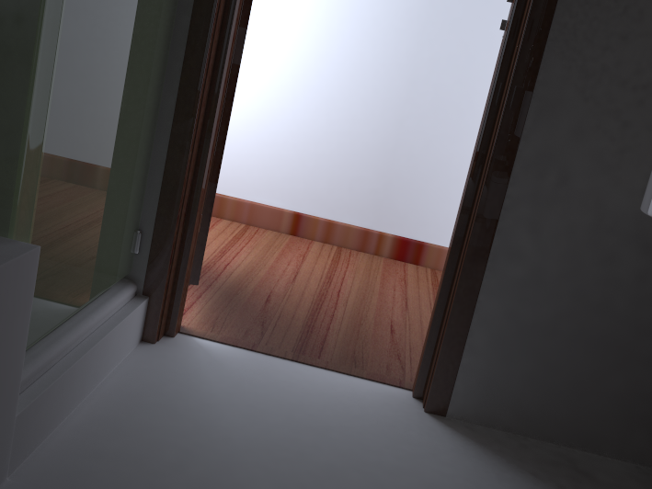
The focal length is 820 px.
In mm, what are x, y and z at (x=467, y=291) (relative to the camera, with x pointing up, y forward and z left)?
(-121, 2104, -363)

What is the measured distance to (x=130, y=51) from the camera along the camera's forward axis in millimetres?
1763

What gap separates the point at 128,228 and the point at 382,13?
74.0 inches

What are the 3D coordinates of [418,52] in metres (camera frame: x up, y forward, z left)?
(0.83, 3.52, -0.40)

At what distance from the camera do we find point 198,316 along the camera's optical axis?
249 centimetres

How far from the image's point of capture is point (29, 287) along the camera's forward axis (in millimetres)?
1382

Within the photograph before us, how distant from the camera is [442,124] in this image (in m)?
3.58

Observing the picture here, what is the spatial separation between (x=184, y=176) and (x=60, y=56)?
720 millimetres

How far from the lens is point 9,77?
4.40 ft

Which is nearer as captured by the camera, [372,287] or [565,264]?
[565,264]

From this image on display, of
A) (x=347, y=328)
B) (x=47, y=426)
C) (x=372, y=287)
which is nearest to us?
(x=47, y=426)

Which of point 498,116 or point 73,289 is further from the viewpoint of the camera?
point 498,116

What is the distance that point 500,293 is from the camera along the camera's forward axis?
2097 mm

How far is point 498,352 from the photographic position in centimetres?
213

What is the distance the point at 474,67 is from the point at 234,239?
4.16 ft

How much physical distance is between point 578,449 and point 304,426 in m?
0.75

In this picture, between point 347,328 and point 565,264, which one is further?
point 347,328

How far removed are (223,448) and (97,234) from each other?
55 centimetres

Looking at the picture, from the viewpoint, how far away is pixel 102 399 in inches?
73.4

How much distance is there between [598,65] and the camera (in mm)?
1950

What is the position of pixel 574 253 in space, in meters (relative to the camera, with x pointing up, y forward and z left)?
(-0.02, 2.05, -0.62)

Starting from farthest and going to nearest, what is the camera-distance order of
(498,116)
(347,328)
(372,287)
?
(372,287) → (347,328) → (498,116)

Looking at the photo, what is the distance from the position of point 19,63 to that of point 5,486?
2.47ft
